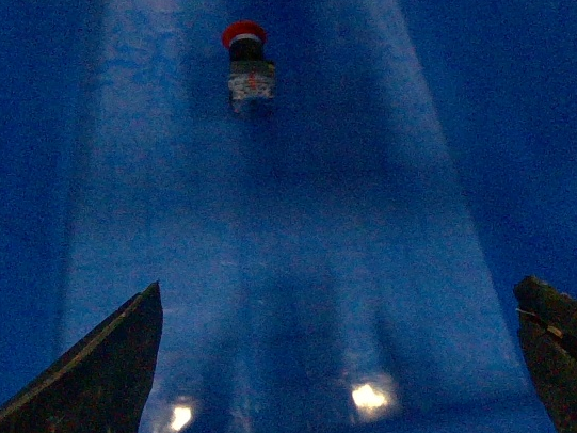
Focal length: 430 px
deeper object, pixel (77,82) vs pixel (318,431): pixel (77,82)
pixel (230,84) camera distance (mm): 360
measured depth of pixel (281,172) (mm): 345
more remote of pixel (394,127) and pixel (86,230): pixel (394,127)
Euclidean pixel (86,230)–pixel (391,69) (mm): 300
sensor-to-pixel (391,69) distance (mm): 407
